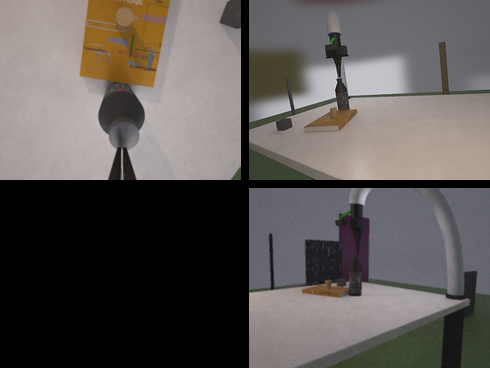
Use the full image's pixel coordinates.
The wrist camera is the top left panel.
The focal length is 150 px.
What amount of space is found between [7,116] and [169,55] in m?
0.375

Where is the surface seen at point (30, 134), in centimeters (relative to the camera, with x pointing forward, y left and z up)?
(34.6, 20.2, -10.0)

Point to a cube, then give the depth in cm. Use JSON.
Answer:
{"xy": [232, 14], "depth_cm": 28.6}

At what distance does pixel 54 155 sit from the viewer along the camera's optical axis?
356 millimetres

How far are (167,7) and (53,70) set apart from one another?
260 millimetres

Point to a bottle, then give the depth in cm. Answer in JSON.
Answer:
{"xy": [121, 108], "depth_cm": 17.8}

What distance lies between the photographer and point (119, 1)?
11.29 inches

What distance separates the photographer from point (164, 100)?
13.51 inches

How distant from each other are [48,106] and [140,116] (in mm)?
235

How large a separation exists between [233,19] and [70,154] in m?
0.438

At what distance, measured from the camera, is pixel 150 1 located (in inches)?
11.36

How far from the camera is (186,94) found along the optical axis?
1.125 feet

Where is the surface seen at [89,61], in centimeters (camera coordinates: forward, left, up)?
(30.3, 6.1, 5.6)

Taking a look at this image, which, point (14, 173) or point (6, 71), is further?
point (14, 173)

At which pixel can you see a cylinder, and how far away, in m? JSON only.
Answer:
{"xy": [124, 19], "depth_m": 0.253}

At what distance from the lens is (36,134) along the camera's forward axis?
0.346 m

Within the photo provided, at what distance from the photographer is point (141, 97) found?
34.0cm

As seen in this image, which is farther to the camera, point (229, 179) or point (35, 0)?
point (229, 179)

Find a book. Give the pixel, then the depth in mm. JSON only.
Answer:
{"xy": [124, 48], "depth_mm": 301}

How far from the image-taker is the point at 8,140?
1.136 ft
